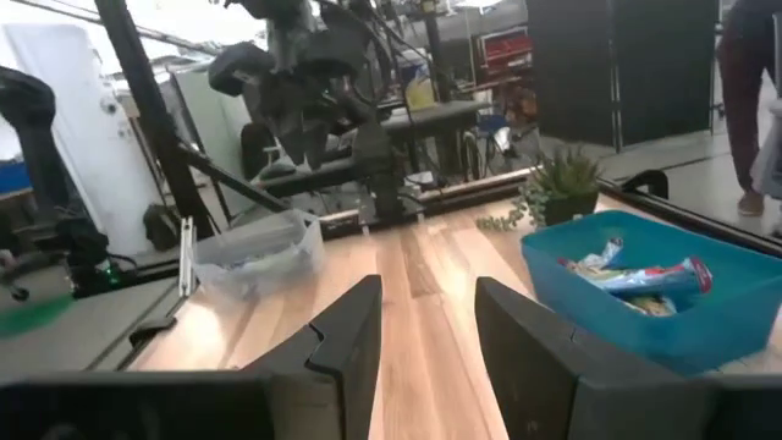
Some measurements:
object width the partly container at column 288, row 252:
18.7 cm
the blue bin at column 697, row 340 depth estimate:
27.8 cm
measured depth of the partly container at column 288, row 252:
60.8 cm
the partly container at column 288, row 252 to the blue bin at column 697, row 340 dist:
50.0 cm
